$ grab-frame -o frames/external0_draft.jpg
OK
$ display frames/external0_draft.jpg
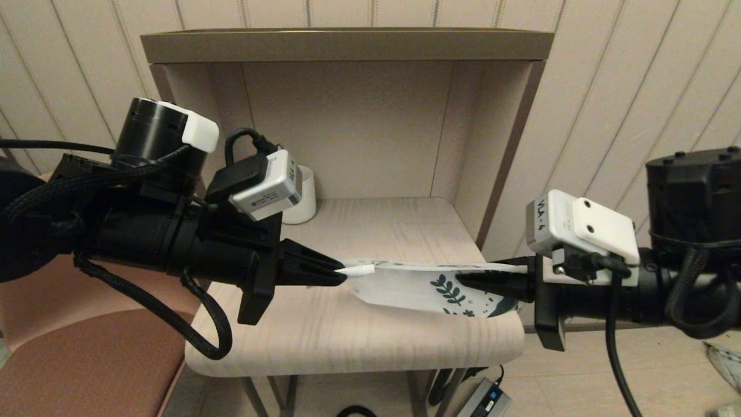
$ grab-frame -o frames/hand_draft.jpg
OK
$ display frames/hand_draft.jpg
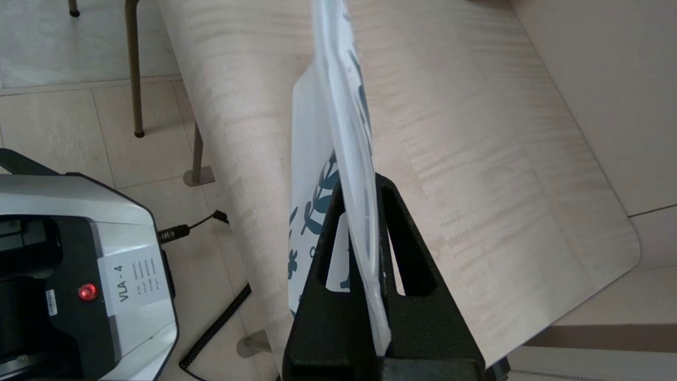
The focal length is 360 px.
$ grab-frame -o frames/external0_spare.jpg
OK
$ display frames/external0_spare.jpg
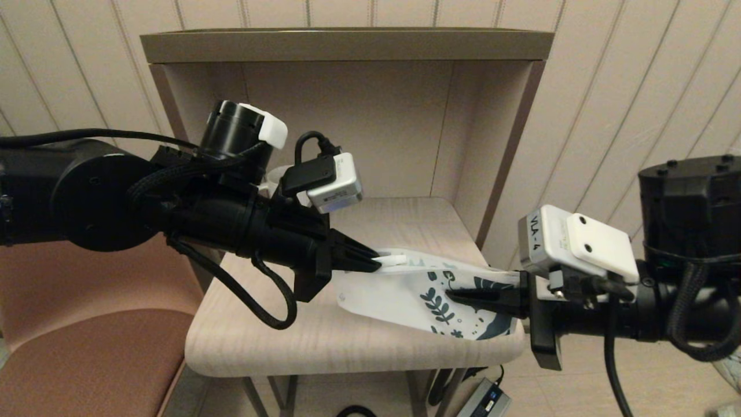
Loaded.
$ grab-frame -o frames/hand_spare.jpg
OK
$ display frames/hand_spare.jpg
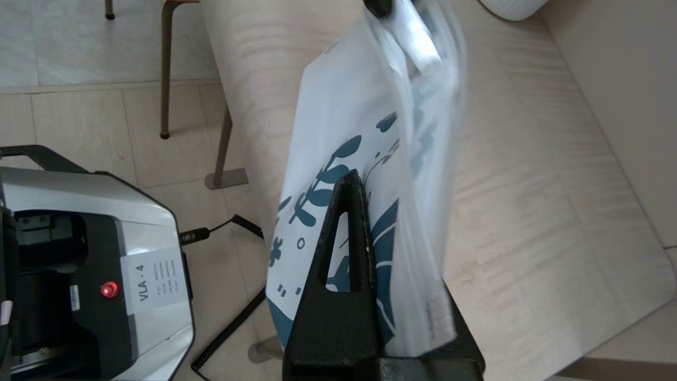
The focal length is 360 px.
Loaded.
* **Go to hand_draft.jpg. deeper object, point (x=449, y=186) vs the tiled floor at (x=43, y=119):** the tiled floor at (x=43, y=119)
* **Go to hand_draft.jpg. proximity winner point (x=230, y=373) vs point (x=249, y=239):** point (x=249, y=239)
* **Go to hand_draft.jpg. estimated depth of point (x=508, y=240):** 29.8 centimetres
